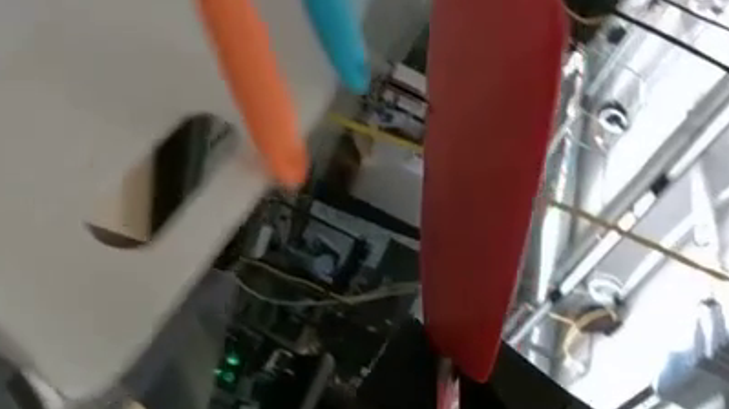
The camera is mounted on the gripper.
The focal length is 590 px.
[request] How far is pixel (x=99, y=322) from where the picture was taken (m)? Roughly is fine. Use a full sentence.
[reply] The distance from the camera to pixel (x=99, y=322) is 0.12 m.
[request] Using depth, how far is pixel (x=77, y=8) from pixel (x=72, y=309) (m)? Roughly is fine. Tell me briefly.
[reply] Straight-line distance, pixel (x=77, y=8) to pixel (x=72, y=309): 0.08 m.
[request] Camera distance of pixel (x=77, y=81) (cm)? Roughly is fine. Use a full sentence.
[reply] Along the camera's viewing axis, pixel (x=77, y=81) is 16 cm out.
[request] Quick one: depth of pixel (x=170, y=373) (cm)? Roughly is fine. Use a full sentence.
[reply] The z-distance from the camera to pixel (x=170, y=373) is 27 cm.
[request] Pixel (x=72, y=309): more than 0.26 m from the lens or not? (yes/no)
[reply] No
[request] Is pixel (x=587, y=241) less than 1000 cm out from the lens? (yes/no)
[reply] Yes
